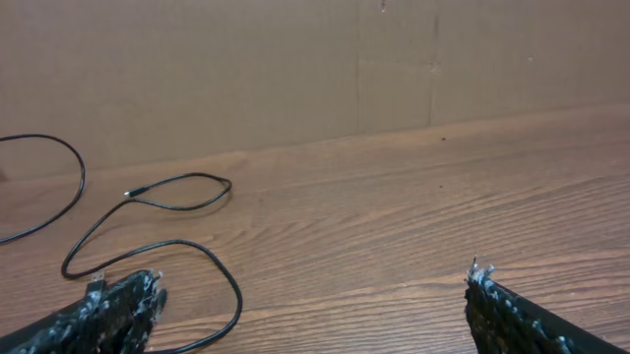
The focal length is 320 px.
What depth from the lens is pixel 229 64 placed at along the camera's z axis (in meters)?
0.55

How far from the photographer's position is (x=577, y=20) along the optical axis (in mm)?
592

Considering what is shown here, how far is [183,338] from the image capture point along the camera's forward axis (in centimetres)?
27.7

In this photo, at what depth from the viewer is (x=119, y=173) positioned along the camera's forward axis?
574 mm

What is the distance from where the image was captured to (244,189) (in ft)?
1.61

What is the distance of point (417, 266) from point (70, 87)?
607mm

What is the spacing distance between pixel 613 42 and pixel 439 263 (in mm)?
650

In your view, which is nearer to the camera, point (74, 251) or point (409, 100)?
point (74, 251)

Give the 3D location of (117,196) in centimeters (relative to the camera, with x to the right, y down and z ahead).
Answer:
(-31.4, 2.9, 50.3)

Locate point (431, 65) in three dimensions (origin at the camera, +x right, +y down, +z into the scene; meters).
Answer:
(0.217, -0.211, 0.595)

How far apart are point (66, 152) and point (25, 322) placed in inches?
14.65

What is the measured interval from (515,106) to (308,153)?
17.53 inches

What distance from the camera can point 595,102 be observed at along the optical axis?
0.68 m

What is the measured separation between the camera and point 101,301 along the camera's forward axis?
7.3cm

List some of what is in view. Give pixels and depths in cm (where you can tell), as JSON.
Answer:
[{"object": "cardboard wall", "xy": [294, 68], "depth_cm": 56.5}, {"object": "short cable", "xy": [228, 185]}]

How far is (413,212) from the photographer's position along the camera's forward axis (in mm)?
404

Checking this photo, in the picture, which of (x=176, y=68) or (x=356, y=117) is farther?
(x=356, y=117)

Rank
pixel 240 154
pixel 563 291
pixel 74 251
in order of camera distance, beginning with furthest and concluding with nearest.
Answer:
pixel 240 154, pixel 74 251, pixel 563 291
